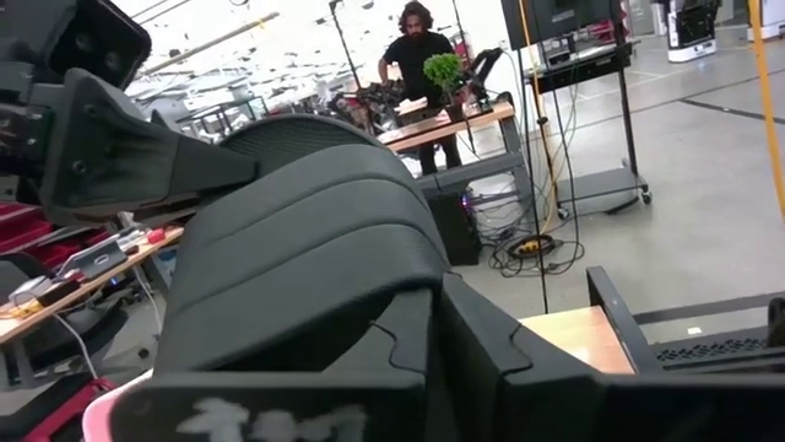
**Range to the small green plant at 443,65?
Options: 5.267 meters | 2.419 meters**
2.419 meters

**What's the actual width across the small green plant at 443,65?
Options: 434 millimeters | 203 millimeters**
203 millimeters

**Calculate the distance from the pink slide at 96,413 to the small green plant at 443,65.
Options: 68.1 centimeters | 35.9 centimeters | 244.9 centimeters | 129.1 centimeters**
244.9 centimeters

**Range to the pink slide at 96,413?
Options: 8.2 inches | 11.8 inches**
11.8 inches

